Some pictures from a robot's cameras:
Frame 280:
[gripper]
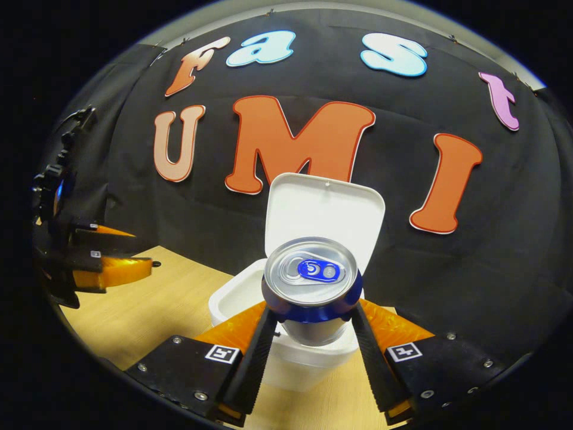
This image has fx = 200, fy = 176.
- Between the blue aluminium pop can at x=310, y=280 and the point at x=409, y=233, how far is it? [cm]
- Best guess: 42.5 centimetres.
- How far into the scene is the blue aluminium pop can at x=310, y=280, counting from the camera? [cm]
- About 9.9 centimetres from the camera.
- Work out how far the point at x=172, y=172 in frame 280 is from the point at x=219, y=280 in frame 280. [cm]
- I'd say 46.3 centimetres.
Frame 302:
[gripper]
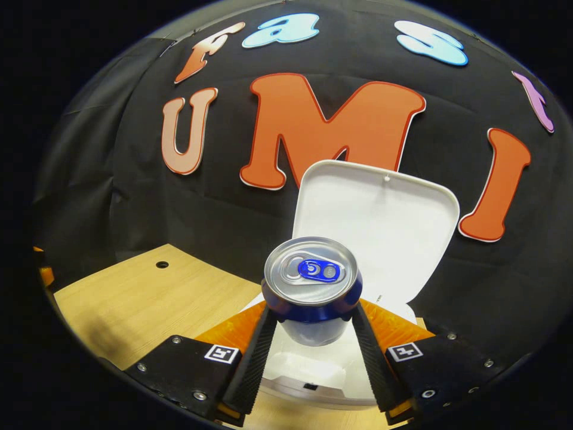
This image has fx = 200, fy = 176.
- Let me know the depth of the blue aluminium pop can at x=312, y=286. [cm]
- Roughly 9.8 centimetres from the viewpoint.
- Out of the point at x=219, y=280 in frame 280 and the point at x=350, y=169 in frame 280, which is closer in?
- The nearer one is the point at x=350, y=169 in frame 280.
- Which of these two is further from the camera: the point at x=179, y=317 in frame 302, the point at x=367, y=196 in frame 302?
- The point at x=179, y=317 in frame 302 is more distant.
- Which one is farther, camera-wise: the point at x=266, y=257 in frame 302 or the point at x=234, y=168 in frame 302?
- The point at x=266, y=257 in frame 302, by depth.
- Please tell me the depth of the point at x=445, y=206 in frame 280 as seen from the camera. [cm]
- 34.7 centimetres.
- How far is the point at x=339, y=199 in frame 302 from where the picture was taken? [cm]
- Looks like 19.8 centimetres.
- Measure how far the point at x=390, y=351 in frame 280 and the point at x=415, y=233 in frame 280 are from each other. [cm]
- About 44.5 centimetres, straight-line.
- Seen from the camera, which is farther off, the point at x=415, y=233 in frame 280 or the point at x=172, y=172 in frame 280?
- The point at x=172, y=172 in frame 280 sits farther back.
